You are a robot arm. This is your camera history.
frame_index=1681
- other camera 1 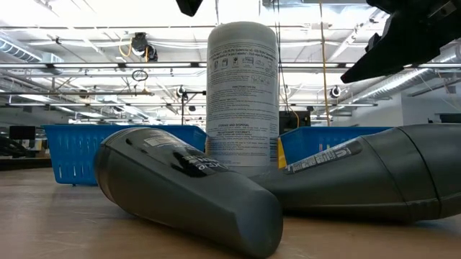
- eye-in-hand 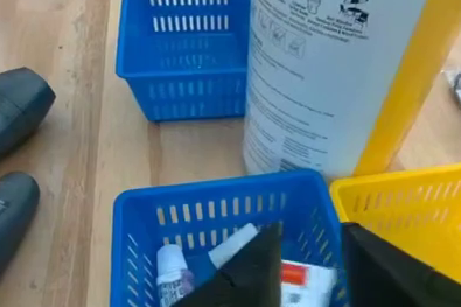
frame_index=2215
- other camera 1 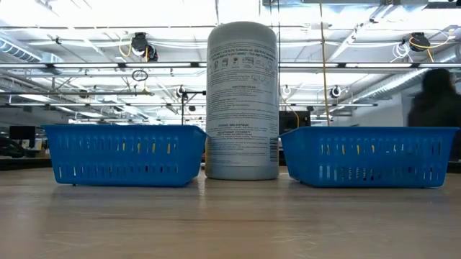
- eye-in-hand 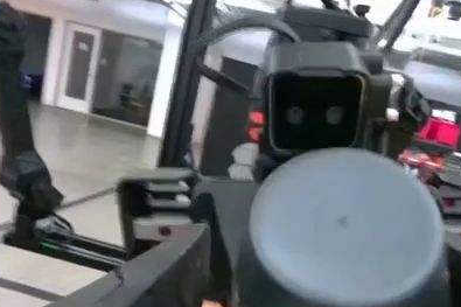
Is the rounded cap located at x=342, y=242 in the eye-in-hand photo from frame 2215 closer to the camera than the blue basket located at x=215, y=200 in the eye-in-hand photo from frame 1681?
Yes
